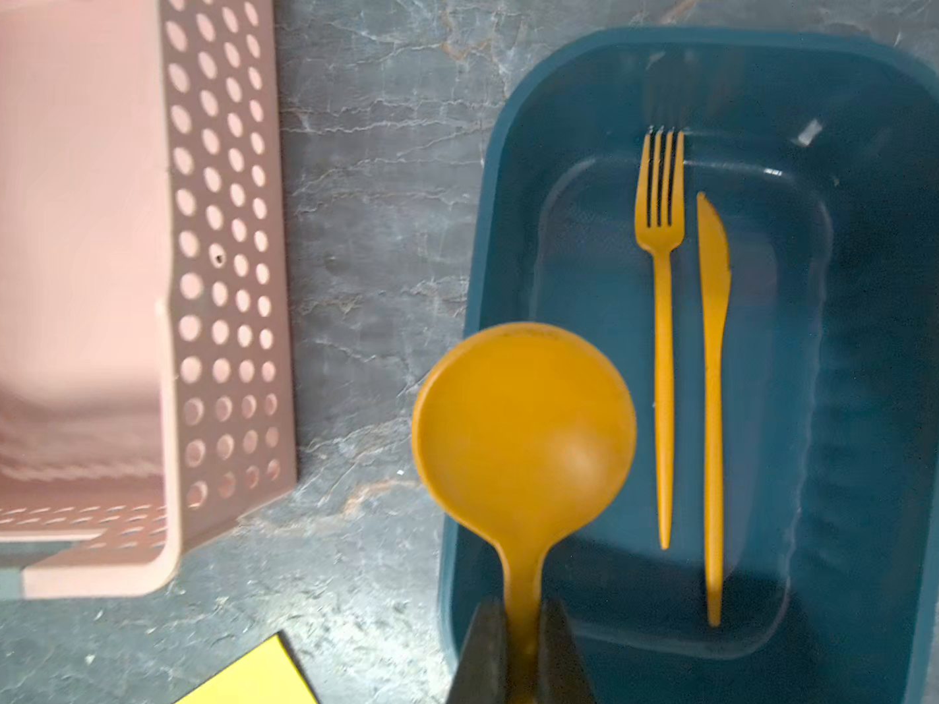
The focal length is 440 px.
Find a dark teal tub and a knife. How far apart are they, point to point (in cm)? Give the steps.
Dark teal tub: at (834, 163), depth: about 19.0 cm
Knife: at (711, 237), depth: about 20.9 cm
Offset in the image plane: about 5.1 cm
Depth offset = 20.9 - 19.0 = 1.9 cm
Total distance = sqrt(offset in the image plane^2 + depth offset^2) = sqrt(5.1^2 + 1.9^2) = 5.4 cm
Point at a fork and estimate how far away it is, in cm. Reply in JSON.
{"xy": [659, 196], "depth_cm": 20.9}
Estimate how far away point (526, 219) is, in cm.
20.3
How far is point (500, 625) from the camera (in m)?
0.09
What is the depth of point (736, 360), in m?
0.21
